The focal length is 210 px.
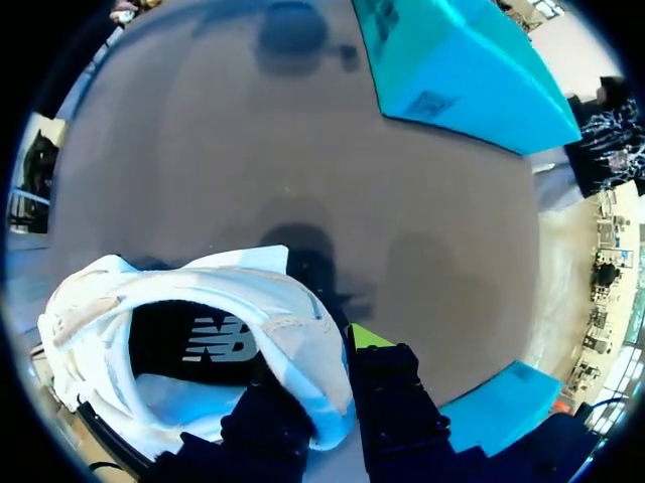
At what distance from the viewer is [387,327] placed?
0.208 metres

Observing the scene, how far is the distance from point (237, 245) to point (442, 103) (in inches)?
9.53

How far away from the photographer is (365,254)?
0.199m

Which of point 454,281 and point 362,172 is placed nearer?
point 362,172

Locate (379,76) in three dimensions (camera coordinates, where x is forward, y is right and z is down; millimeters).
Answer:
(176, 48, -190)

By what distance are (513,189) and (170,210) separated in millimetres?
456

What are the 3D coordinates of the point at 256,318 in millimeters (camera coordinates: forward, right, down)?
(75, -31, 28)

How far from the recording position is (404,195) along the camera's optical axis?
8.01 inches

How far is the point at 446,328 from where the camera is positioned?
0.224 meters

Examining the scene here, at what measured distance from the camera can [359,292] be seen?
200mm

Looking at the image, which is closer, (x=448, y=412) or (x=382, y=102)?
(x=382, y=102)

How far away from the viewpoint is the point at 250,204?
17.7cm

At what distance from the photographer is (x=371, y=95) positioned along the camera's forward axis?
0.630 ft

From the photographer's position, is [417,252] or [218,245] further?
[417,252]

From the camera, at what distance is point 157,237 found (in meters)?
0.159

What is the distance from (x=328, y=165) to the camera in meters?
0.188

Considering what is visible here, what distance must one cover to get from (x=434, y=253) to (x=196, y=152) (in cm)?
27.2

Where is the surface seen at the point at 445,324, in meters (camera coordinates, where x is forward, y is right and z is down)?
(0.223, 0.133, 0.094)

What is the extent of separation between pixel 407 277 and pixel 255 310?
16.9 cm

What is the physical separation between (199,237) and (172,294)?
0.114 metres

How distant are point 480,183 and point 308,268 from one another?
240 mm
